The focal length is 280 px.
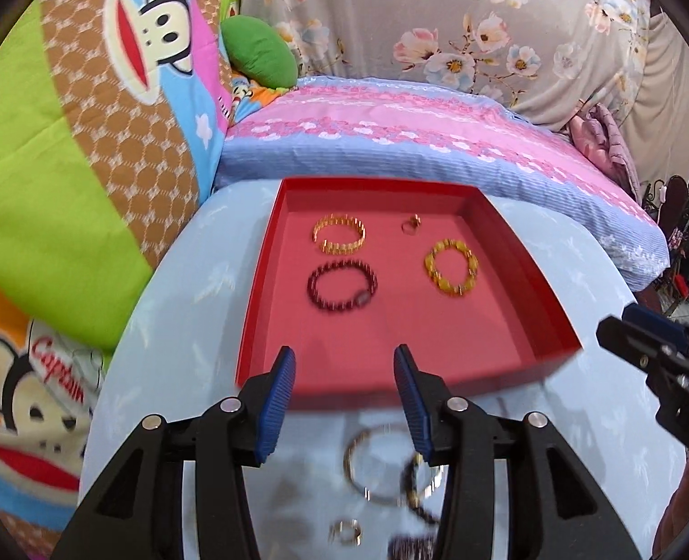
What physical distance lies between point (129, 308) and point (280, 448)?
0.206 m

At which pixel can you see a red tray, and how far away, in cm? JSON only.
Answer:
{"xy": [261, 293], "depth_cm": 20.5}

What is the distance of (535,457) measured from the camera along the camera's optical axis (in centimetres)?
4.8

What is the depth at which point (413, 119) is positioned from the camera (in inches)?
22.40

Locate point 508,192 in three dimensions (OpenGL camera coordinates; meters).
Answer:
(0.299, 0.159, -0.427)

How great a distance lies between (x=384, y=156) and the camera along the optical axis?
1.365 ft

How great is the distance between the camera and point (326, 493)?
0.447 ft

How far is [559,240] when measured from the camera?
330mm

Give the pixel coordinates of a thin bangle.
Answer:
(379, 464)

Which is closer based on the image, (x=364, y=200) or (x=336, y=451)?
(x=336, y=451)

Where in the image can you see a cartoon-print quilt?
[72, 165]

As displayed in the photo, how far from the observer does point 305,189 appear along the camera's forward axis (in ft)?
1.007

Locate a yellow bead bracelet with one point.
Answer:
[451,267]

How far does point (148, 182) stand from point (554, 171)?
2.500 feet

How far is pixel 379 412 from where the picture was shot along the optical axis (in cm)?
17.6

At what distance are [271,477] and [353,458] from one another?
5.5 cm

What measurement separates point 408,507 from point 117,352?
0.264m

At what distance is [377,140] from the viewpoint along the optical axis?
1.410ft

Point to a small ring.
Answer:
(411, 224)

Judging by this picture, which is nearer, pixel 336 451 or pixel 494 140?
pixel 336 451

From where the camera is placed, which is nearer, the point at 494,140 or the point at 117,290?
the point at 117,290

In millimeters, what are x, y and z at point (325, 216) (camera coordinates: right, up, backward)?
(-22, 72, -314)

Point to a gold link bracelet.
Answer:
(340, 234)
